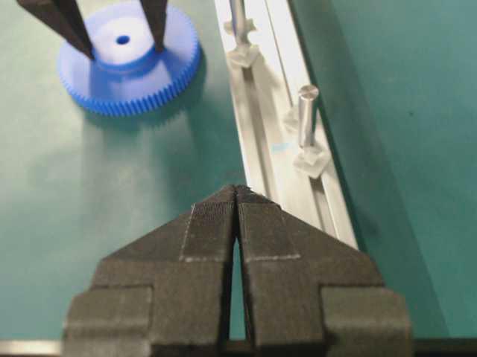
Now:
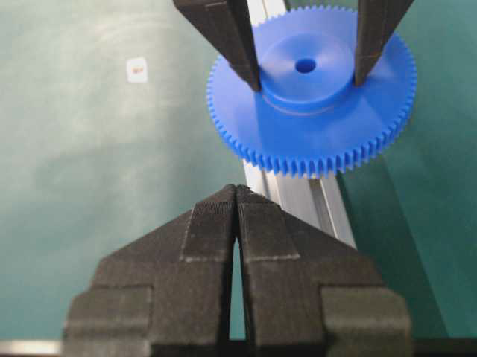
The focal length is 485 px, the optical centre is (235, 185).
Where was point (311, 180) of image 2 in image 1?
[312, 179]
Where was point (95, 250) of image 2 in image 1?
[92, 252]
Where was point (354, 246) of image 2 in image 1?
[355, 246]
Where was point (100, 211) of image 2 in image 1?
[96, 211]
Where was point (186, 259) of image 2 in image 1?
on the gripper
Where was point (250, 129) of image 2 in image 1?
moved
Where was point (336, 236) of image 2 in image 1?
[337, 236]
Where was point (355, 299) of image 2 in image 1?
on the gripper
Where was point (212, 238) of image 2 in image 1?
on the gripper
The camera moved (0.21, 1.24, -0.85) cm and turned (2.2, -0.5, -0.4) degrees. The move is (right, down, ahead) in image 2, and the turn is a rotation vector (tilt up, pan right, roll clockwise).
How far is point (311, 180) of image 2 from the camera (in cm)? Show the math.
In image 1: (312, 179)
Lens distortion: small
Without the rotation = (312, 179) rotated by (-2.2, 0.5, 0.4) degrees = (316, 198)
Parallax in y = 198 - 180 = 18 px
Pixels from centre = 198 - 185 = 13 px
Depth = (focal length · move down - pixels from centre · move ahead) / parallax = (485 · 1.24 - 13 · (-0.85)) / 18 = (601.4 - (-11.05)) / 18 = 612.45 / 18 = 34.0 cm
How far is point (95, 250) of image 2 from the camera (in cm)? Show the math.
In image 1: (92, 252)
Lens distortion: small
Without the rotation = (92, 252) rotated by (-2.2, 0.5, 0.4) degrees = (95, 270)
Parallax in y = 270 - 250 = 20 px
Pixels from centre = 270 - 185 = 85 px
Depth = (focal length · move down - pixels from centre · move ahead) / parallax = (485 · 1.24 - 85 · (-0.85)) / 20 = (601.4 - (-72.25)) / 20 = 673.65 / 20 = 33.7 cm
